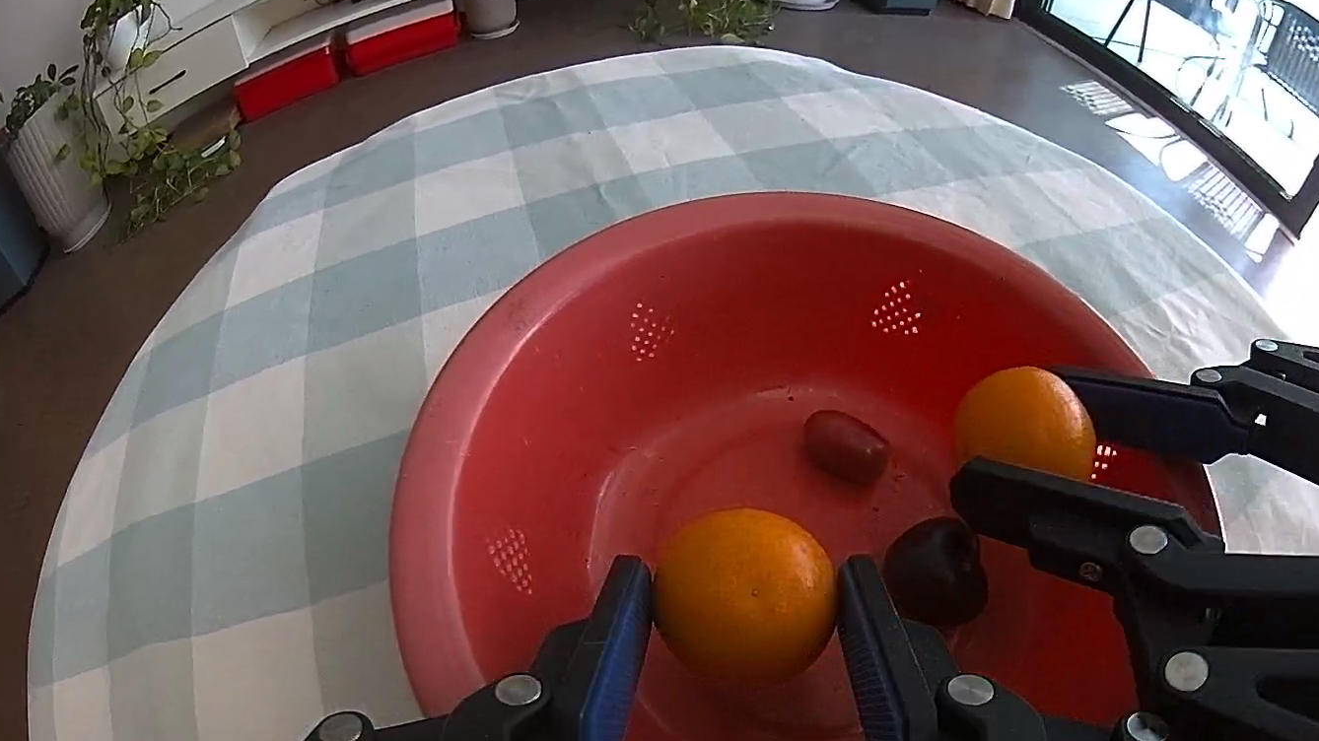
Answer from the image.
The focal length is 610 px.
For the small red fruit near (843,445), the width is 1.8 cm.
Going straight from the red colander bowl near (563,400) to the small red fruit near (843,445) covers 8.1 cm.
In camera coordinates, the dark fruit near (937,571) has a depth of 14.7 cm.
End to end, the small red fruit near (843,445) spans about 2.7 cm.
